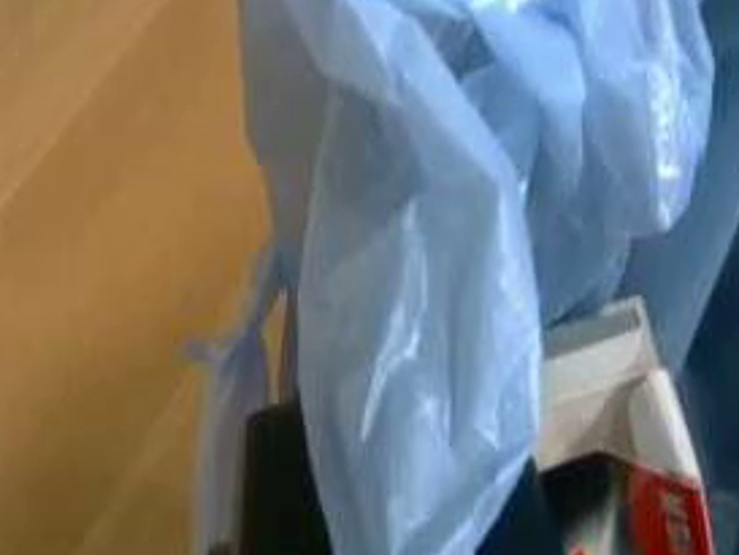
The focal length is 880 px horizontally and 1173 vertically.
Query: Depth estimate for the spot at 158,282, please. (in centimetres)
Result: Estimated at 50.9 cm.
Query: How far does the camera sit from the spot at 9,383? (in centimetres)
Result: It's about 46.4 cm away.
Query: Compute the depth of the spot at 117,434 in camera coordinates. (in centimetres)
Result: Looks like 46.6 cm.
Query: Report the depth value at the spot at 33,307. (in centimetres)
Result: 48.6 cm or so.
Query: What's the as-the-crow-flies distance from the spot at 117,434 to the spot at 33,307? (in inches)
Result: Roughly 3.0 in in a straight line.
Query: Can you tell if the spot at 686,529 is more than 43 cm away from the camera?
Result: No
